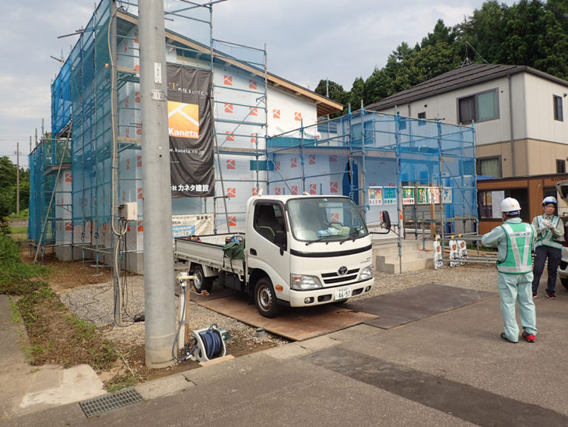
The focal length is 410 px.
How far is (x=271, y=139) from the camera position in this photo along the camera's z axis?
14.7m

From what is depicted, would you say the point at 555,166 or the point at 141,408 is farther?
the point at 555,166

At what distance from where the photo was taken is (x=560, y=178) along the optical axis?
1309 cm

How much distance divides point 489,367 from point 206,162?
9.67 m

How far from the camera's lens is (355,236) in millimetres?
6742

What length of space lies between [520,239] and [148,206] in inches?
179

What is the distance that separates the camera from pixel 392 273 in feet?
33.9

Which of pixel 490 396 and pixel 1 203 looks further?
pixel 1 203

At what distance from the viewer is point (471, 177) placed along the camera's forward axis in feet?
49.0

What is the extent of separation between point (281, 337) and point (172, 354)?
5.25 feet

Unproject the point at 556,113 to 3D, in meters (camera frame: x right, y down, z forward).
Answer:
(12.98, -4.76, 19.70)

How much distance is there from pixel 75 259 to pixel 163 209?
13218mm

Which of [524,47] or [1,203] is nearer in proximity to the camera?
[1,203]

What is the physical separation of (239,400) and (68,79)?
1565 centimetres

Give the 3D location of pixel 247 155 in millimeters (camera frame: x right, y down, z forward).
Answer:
(-1286, -2017, 14398)

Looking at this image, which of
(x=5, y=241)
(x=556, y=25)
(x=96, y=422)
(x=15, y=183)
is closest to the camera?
(x=96, y=422)

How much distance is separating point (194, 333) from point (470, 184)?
12.9m

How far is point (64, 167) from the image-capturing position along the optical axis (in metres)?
16.2

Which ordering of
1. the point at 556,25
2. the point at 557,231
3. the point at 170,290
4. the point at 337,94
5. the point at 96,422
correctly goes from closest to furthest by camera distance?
1. the point at 96,422
2. the point at 170,290
3. the point at 557,231
4. the point at 556,25
5. the point at 337,94

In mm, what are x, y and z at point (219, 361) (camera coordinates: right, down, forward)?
(-756, 1737, 4875)

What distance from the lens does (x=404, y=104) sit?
23.3m

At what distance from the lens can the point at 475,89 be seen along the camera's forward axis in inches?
783

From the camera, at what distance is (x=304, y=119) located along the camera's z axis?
668 inches
